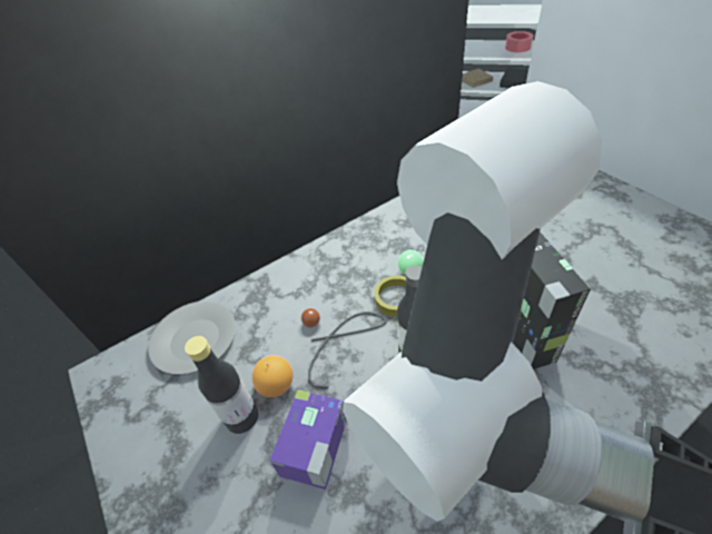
**Which would the camera see as farther away: the plate seen at x=186, y=327 or the bottle seen at x=223, y=387?**
the plate

**How do point x=241, y=402 and point x=510, y=358 compare, which is closer to the camera?**
point x=510, y=358

**i need the depth for the box seen at x=309, y=439
Give it in cm.**
~66.1 cm

**In terms of distance to the camera, which is greater: point x=619, y=477 or point x=23, y=200?**
point x=23, y=200

**How far from the camera would you say point x=422, y=176 is? Give it in cm.**
~32.5 cm

**Distance from camera to point x=318, y=124: does it exceed 50 cm? True or false?**
true

**Distance of point x=277, y=461 from the lens? Give it in cm.**
~64.4 cm

**How distant is the plate seen at x=186, y=327 from the box seen at x=309, y=439? Give it in cm.**
~41.0 cm

